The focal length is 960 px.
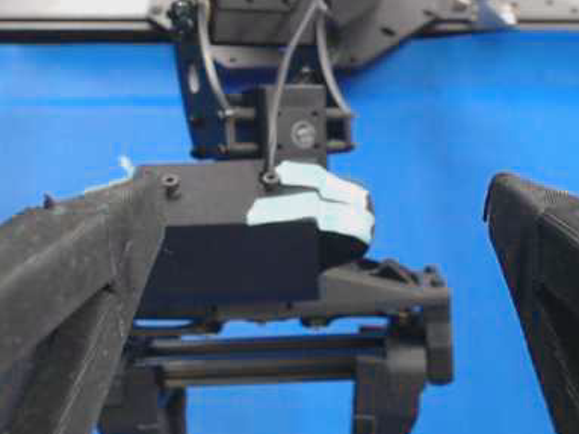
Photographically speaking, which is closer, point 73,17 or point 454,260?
point 454,260

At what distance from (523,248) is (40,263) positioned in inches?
2.78

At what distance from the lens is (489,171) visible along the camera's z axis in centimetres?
58.4

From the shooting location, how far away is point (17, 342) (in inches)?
4.30

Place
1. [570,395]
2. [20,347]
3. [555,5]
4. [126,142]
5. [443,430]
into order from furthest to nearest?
[555,5] > [126,142] > [443,430] > [570,395] > [20,347]

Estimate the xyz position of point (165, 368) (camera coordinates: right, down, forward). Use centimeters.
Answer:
(-3.9, 4.8, 30.9)

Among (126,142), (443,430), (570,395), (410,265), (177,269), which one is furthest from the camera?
(126,142)

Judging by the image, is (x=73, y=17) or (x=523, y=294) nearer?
(x=523, y=294)

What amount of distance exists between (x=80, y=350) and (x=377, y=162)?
18.09 inches

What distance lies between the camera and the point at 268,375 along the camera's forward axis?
0.32 meters

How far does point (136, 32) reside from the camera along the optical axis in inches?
25.69

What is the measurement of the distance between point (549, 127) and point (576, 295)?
0.51 m

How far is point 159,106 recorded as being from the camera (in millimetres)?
621

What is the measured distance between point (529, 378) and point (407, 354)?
204 millimetres

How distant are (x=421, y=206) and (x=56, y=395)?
445 millimetres

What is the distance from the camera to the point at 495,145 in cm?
59.7

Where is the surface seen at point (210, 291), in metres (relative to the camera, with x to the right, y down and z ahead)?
(-0.022, 0.021, 0.277)

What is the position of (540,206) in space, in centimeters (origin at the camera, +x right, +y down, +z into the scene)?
(3.6, -0.2, 13.8)

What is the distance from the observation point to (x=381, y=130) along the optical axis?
0.61 m

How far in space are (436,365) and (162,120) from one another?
0.35 meters

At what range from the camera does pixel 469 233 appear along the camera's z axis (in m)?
0.55

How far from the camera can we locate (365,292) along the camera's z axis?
29.2 centimetres

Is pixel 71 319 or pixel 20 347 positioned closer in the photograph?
pixel 20 347
